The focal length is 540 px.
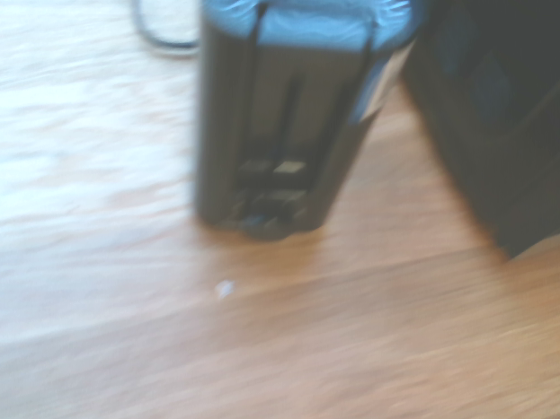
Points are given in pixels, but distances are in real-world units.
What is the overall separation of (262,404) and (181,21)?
0.25m

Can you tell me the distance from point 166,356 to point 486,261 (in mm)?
190

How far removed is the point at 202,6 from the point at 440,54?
0.19 meters

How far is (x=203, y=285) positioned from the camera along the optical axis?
0.955 ft

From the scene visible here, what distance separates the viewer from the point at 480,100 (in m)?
0.29

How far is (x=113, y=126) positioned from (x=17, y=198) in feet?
0.22

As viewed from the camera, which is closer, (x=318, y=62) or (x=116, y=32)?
(x=318, y=62)

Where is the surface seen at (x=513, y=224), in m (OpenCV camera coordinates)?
(0.126, 0.008, 0.296)

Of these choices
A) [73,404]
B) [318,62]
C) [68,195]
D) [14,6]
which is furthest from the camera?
[14,6]

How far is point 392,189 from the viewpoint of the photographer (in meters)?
0.34

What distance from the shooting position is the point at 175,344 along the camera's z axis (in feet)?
0.91

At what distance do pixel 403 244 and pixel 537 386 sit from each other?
0.10 metres

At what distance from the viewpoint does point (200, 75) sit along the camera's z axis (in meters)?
0.21

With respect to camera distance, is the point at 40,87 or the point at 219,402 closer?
the point at 219,402

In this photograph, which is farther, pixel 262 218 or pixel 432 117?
pixel 432 117

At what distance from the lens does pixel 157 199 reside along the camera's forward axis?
0.31 metres

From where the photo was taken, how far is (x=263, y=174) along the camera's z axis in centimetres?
25.0

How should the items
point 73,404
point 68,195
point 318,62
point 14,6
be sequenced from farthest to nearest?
point 14,6
point 68,195
point 73,404
point 318,62

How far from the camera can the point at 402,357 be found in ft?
0.96

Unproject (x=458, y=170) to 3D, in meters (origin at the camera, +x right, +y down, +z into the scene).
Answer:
(0.107, -0.024, 0.327)

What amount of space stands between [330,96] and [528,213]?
142 mm

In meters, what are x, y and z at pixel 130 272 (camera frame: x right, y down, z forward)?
(-0.078, 0.033, 0.288)

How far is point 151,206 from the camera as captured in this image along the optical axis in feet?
1.00
